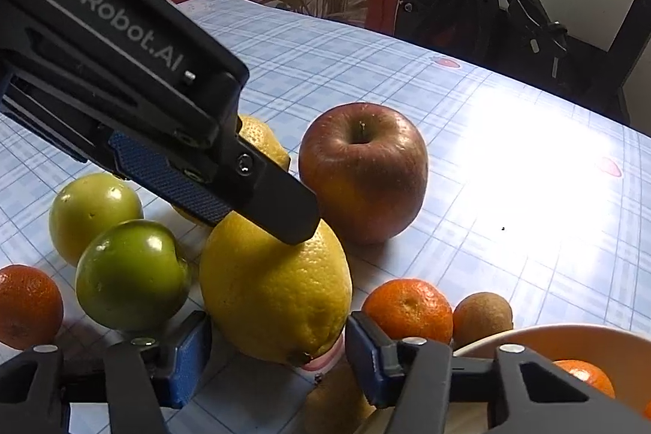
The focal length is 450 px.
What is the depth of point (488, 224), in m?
0.218
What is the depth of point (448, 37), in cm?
103.4
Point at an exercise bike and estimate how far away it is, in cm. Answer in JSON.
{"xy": [470, 3], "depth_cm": 92.2}
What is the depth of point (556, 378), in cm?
7.0
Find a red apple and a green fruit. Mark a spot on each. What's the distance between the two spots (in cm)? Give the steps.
Red apple: at (363, 158), depth ≈ 18.1 cm
Green fruit: at (133, 280), depth ≈ 15.5 cm
Gap across the image ≈ 9.9 cm
Depth gap = 18.1 − 15.5 = 2.6 cm
Straight-line distance = √(gap across the image² + depth gap²) = √(9.9² + 2.6²) = 10.2 cm
